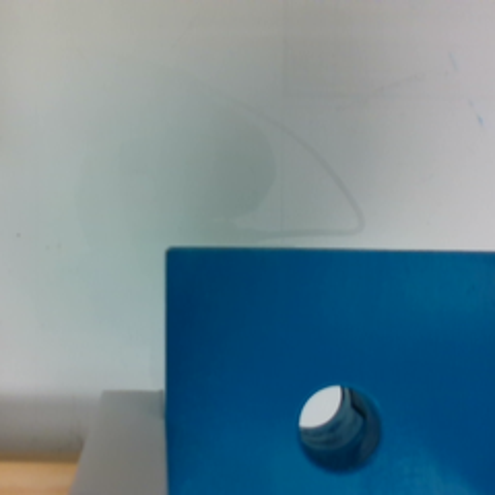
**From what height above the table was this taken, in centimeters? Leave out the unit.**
22.8

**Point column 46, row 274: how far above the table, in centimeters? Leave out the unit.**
0.0

